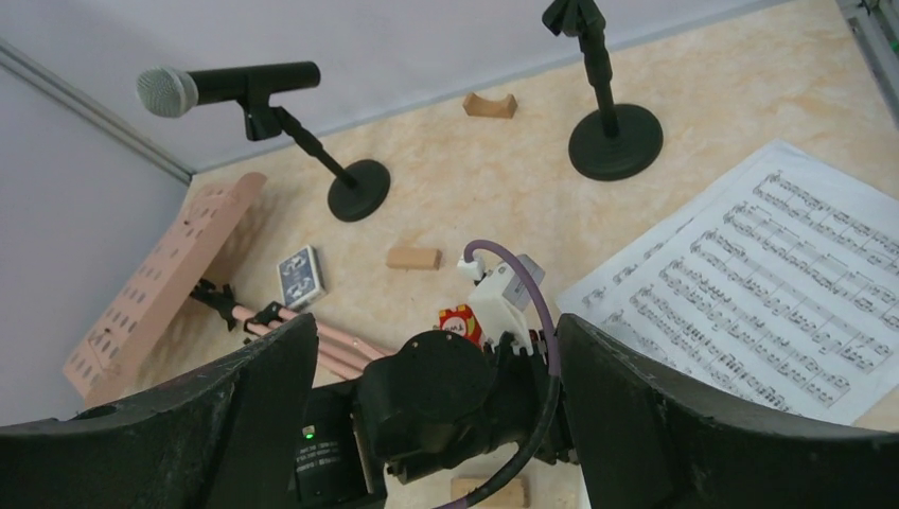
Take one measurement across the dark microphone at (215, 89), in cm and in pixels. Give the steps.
True span ~ 21.5 cm
Edge pixels: (138, 93), (316, 86)
Span in the image = sqrt((316 - 138)**2 + (93 - 86)**2) = 178 px
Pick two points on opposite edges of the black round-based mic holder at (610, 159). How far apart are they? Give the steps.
True span ~ 10.7 cm
Edge pixels: (571, 157), (660, 128)
Span in the image = sqrt((660 - 571)**2 + (157 - 128)**2) = 94 px
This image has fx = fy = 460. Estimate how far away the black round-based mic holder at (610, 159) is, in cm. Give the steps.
Distance from the camera = focal length * true span / span in the image = 460 * 10.7 / 94 = 52.4 cm
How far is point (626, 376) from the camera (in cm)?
9.2
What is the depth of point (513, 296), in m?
0.347
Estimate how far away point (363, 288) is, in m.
0.636
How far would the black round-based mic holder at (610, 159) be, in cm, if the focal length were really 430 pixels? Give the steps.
Distance from the camera = focal length * true span / span in the image = 430 * 10.7 / 94 = 48.9 cm
